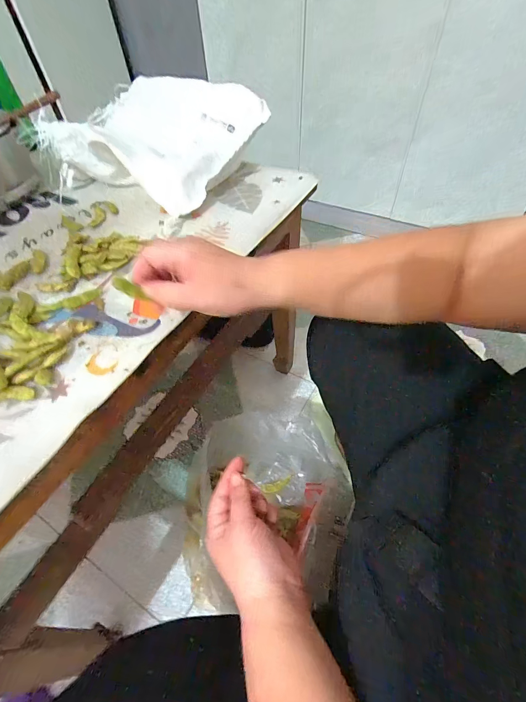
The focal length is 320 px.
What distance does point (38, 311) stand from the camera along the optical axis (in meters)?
0.347

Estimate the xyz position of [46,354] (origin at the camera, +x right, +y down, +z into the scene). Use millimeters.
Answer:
(-199, 3, 297)

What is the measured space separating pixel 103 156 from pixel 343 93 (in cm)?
39.5

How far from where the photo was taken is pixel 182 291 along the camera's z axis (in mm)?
266

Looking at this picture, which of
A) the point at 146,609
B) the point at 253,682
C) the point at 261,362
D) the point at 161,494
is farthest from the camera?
the point at 261,362

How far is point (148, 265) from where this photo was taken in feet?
0.886

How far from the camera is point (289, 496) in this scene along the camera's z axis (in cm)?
61.4

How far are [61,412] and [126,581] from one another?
0.534 metres

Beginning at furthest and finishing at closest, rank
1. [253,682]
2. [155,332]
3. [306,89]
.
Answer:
[306,89]
[155,332]
[253,682]

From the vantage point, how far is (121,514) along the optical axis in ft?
2.252

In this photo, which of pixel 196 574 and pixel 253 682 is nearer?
pixel 253 682

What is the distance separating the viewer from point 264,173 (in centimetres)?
52.8

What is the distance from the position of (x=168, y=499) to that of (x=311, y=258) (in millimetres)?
630

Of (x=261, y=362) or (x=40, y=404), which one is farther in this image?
(x=261, y=362)

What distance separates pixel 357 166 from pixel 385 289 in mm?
573

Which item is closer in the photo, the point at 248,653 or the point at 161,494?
the point at 248,653

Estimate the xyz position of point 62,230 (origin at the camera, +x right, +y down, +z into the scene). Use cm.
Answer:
(-28.3, -16.9, 45.7)

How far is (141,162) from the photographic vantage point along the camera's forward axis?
17.41 inches

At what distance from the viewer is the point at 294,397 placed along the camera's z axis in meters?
0.872

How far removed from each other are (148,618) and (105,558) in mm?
135

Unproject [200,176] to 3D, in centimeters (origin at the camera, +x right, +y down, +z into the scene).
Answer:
(-9.0, -25.0, 46.4)

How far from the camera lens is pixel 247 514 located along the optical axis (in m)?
0.287

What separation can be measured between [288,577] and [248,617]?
4.0cm
